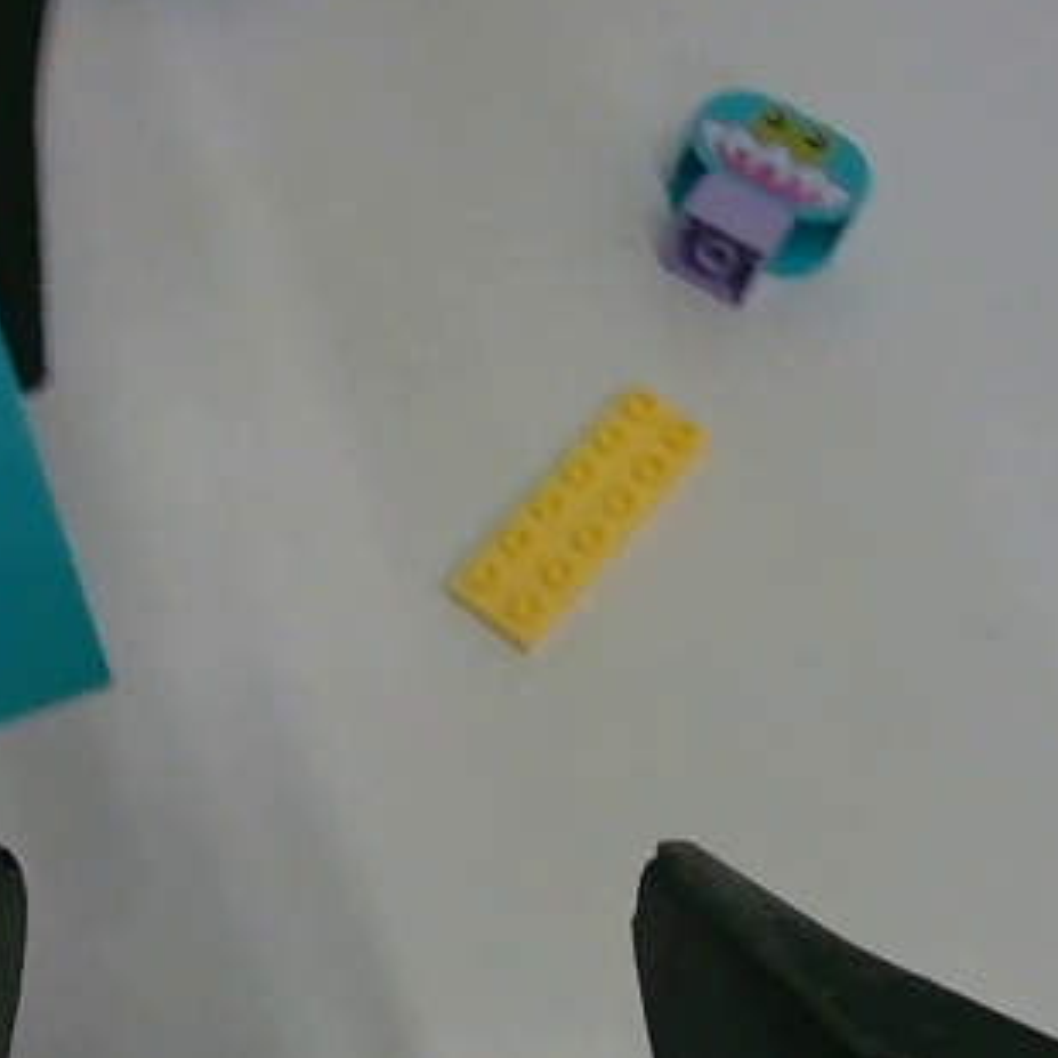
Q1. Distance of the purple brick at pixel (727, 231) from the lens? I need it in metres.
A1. roughly 0.430 metres

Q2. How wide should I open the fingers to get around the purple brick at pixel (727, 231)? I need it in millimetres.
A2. roughly 31 millimetres

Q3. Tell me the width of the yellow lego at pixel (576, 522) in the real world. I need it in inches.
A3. roughly 1.2 inches

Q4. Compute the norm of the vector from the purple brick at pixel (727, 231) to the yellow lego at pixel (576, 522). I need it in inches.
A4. roughly 4.3 inches

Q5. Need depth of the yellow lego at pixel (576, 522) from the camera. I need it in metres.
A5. roughly 0.418 metres

